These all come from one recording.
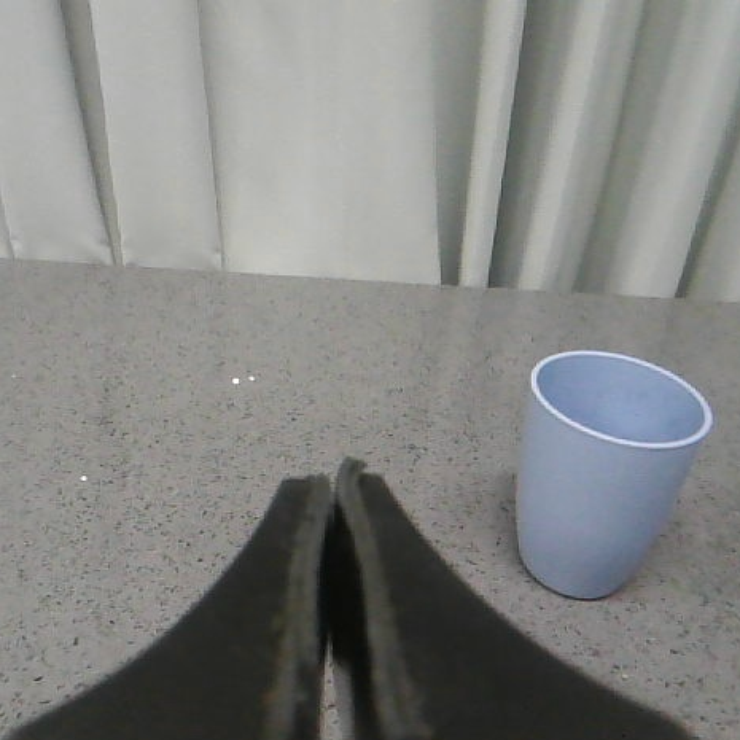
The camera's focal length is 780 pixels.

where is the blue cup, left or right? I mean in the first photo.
Right.
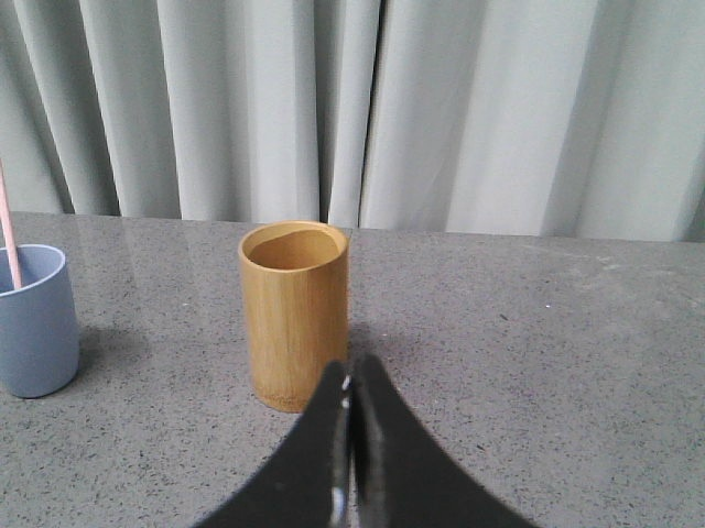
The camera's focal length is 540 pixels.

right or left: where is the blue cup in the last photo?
Left.
